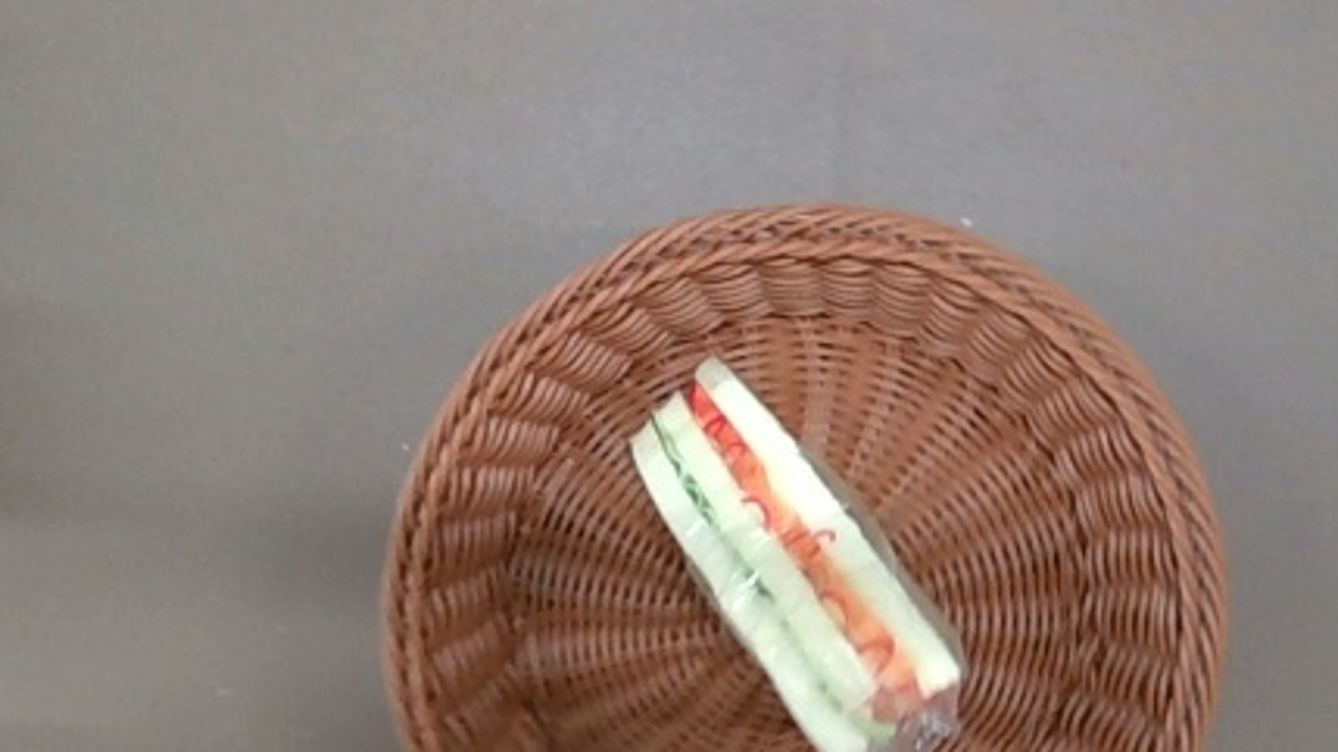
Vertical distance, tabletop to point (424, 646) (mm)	51
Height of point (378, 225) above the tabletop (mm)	0
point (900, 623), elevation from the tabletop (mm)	117
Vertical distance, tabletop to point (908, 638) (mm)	120
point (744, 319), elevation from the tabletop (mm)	17
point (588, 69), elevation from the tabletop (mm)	0
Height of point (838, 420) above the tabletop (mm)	18
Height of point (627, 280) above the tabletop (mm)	58
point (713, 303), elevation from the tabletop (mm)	29
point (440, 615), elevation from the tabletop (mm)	46
